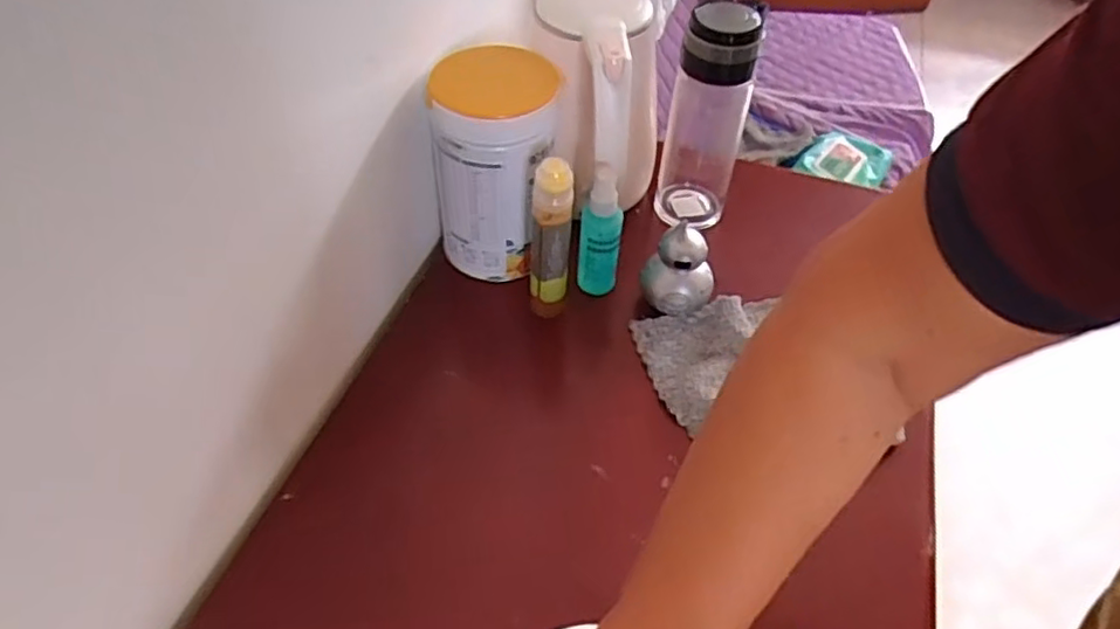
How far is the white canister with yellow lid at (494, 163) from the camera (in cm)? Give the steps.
Edge pixels: (508, 44), (472, 278)
True size ≈ 21.1 cm
Size in pixels = √((508 − 472)² + (278 − 44)²) = 237 px
Focal length ≈ 720 px
Depth = focal length × true size / size in pixels = 720 × 21.1 / 237 = 64.1 cm
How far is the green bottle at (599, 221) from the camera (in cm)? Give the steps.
Edge pixels: (605, 161), (595, 296)
True size ≈ 11.8 cm
Size in pixels = √((605 − 595)² + (296 − 161)²) = 135 px
Depth = focal length × true size / size in pixels = 720 × 11.8 / 135 = 62.9 cm
